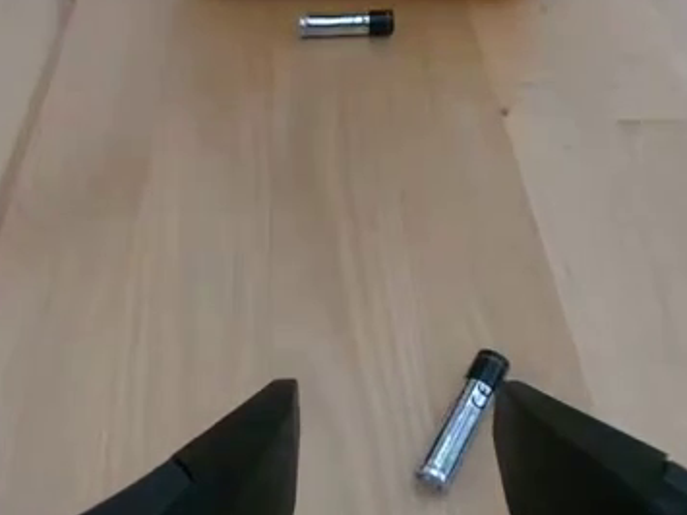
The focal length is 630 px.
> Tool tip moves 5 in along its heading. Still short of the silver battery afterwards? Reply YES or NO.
NO
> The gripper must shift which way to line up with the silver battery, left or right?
right
